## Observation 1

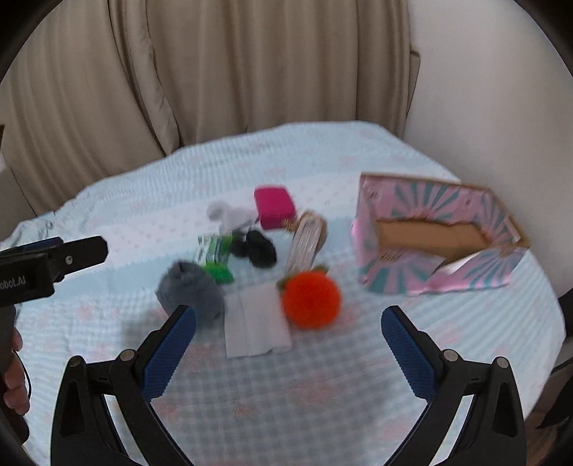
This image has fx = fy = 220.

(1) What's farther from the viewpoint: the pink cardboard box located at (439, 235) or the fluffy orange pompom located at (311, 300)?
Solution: The pink cardboard box
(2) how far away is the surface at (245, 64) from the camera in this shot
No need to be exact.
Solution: 615mm
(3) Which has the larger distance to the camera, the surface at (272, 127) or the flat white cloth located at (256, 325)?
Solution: The surface at (272, 127)
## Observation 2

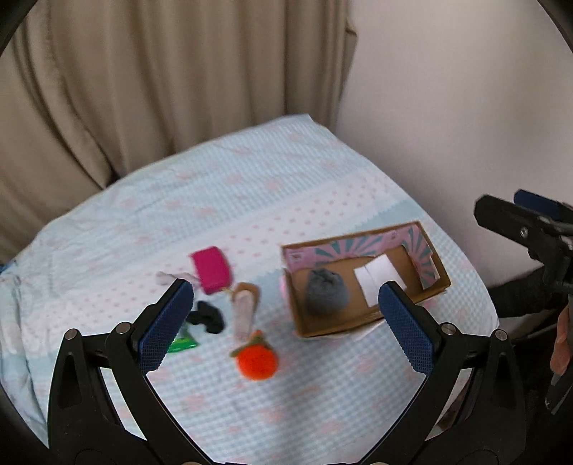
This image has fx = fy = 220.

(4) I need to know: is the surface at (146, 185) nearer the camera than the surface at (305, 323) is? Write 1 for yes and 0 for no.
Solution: 0
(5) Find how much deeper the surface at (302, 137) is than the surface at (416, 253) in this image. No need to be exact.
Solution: 311mm
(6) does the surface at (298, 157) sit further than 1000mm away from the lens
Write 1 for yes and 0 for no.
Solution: 0
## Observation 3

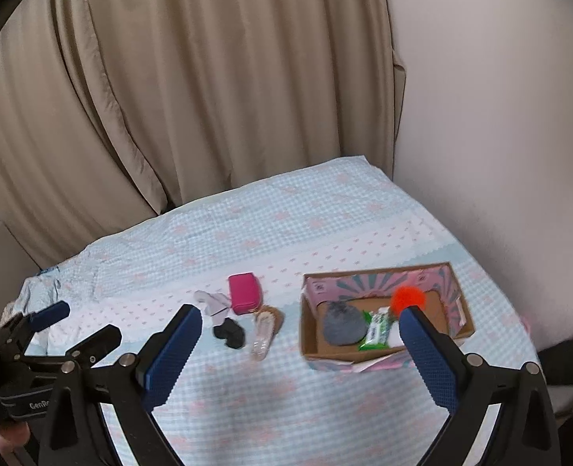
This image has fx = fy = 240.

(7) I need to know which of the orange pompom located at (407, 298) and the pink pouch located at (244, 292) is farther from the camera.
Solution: The pink pouch
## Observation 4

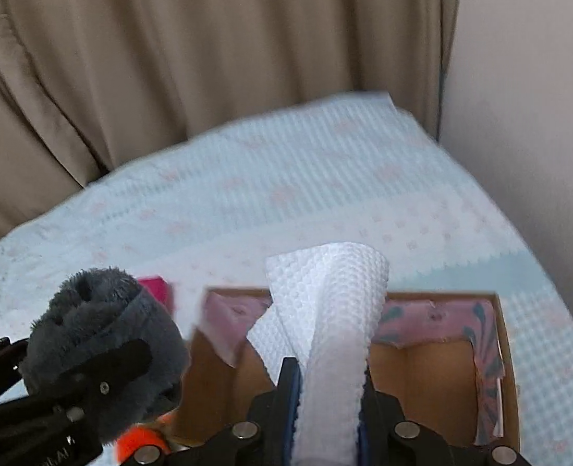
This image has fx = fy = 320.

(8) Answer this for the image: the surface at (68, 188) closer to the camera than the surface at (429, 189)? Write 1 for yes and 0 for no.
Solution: 0
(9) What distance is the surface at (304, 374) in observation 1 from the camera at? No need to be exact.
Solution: 236mm
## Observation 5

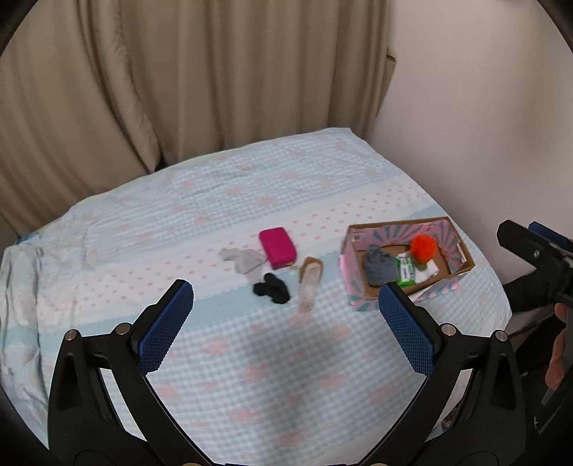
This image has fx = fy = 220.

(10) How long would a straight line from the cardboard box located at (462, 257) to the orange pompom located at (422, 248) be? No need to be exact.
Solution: 123mm
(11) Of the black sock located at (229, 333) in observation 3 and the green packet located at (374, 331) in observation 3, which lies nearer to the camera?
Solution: The green packet
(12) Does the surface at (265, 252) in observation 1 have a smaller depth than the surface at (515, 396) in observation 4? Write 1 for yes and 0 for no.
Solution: 0
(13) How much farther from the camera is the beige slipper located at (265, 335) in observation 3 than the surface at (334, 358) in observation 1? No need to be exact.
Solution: 220mm
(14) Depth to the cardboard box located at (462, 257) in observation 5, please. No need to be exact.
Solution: 438mm
